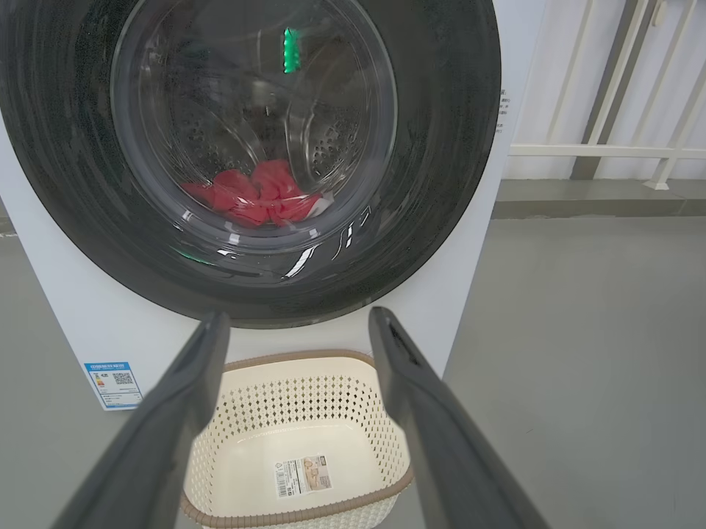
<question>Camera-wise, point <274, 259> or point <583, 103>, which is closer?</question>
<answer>Point <274, 259>.</answer>
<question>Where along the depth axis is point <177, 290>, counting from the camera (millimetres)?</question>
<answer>412 millimeters.</answer>
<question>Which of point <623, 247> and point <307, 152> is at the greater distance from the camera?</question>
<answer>Point <623, 247>.</answer>
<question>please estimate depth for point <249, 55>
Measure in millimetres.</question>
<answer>381 millimeters.</answer>
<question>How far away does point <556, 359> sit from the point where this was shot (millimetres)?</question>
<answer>760 millimeters.</answer>
